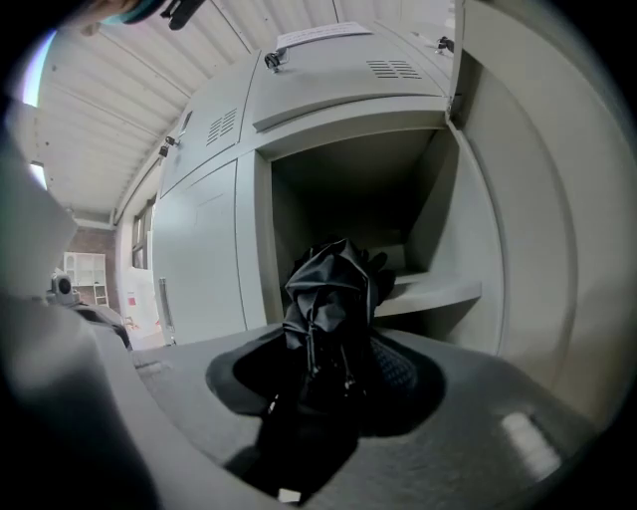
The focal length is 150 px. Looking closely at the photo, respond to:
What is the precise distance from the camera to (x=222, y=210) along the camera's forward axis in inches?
6.74

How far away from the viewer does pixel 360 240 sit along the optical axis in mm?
521

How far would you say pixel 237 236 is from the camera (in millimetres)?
162

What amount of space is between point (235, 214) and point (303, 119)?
0.145 meters

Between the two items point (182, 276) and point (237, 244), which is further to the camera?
point (182, 276)

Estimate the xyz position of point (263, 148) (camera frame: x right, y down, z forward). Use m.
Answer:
(-0.074, -0.134, 0.166)

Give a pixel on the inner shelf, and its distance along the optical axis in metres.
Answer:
(430, 290), 0.166 metres

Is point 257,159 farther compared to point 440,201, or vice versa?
point 440,201

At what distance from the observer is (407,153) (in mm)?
240

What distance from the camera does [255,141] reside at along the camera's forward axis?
0.542 ft

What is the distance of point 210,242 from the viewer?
175 mm

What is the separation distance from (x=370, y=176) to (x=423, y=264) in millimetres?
255

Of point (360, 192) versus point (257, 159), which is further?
point (360, 192)

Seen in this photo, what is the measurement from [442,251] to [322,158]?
0.284m

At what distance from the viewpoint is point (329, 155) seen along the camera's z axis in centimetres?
24.3

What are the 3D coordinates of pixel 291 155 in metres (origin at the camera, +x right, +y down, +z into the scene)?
(-0.050, -0.165, 0.230)

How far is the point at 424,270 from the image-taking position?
334mm

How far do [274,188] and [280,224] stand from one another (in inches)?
2.68

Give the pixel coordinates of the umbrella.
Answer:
(333, 300)
